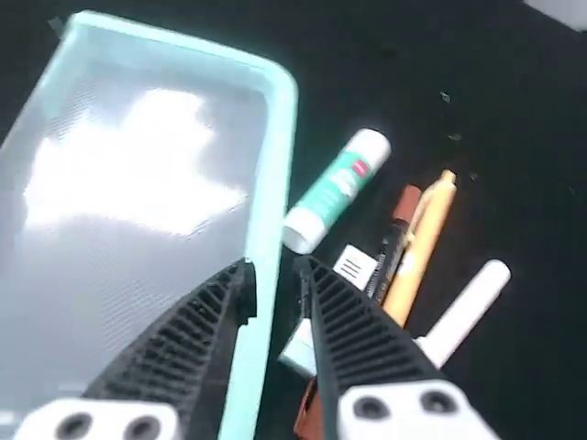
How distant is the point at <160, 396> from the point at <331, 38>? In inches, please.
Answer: 10.5 inches
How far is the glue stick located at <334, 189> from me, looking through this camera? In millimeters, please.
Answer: 210 millimeters
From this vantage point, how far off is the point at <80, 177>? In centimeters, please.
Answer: 20.3 centimeters
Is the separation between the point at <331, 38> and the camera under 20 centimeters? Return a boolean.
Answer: False
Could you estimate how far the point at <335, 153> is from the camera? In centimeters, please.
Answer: 23.9 centimeters
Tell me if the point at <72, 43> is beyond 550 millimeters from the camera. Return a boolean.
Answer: False
